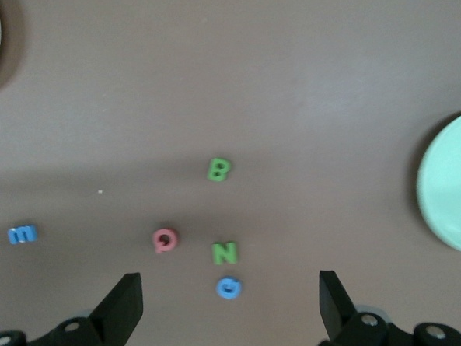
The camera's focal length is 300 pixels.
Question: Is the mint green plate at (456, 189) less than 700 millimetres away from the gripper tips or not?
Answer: yes

